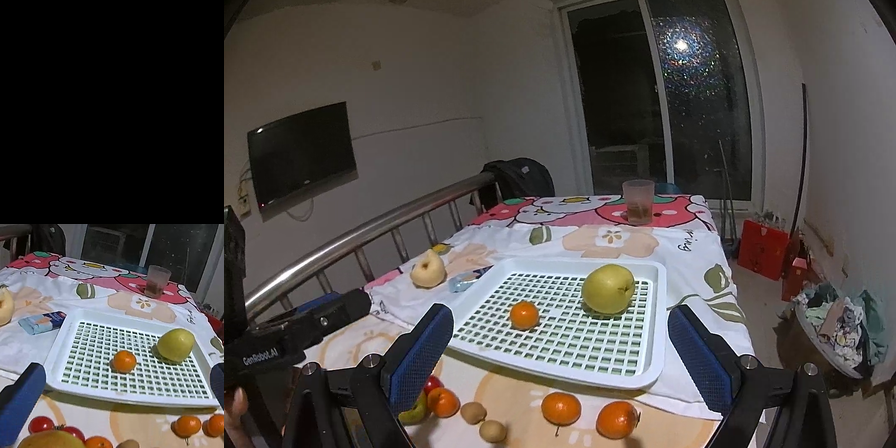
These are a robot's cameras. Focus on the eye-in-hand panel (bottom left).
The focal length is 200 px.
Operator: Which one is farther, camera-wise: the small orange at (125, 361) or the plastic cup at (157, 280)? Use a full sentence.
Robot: Comparing the small orange at (125, 361) with the plastic cup at (157, 280), the object at greater depth is the plastic cup.
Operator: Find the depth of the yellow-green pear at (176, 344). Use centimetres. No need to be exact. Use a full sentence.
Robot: The camera sees the yellow-green pear at (176, 344) at a depth of 38 cm.
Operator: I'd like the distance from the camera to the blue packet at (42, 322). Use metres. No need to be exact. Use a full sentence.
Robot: The blue packet at (42, 322) lies at roughly 0.39 m from the camera.
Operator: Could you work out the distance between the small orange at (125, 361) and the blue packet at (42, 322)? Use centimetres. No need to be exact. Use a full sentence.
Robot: The actual distance between the small orange at (125, 361) and the blue packet at (42, 322) is close to 20 cm.
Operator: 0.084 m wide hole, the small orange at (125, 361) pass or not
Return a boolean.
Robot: true
